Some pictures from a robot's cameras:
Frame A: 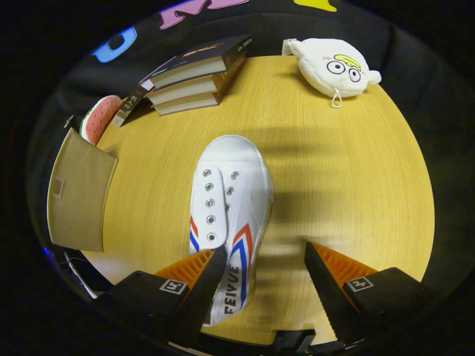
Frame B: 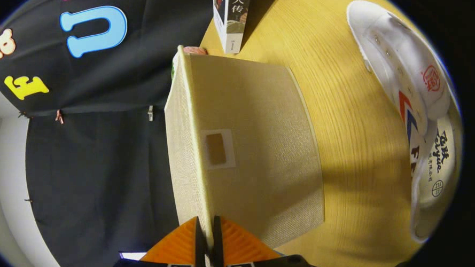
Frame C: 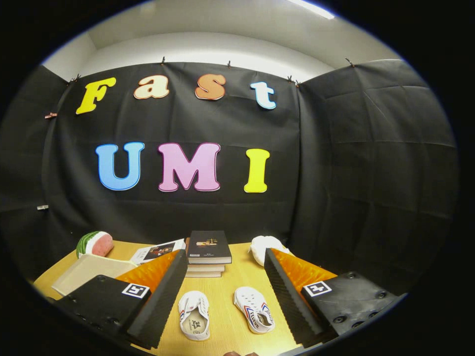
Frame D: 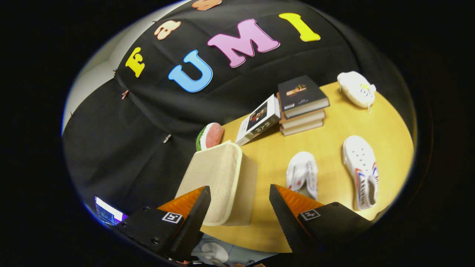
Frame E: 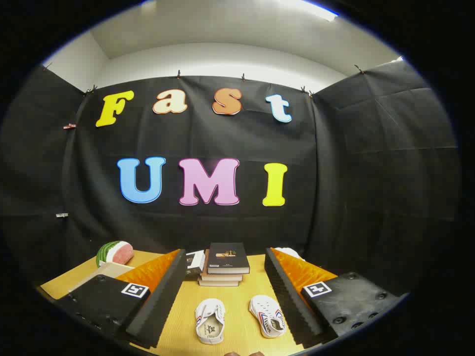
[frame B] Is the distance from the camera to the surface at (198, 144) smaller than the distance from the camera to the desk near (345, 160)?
yes

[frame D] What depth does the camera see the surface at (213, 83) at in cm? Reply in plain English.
Around 73.4 cm.

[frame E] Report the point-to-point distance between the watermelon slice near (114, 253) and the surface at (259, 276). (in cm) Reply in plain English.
~66.9 cm

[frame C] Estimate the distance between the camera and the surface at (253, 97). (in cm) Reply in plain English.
99.5 cm from the camera.

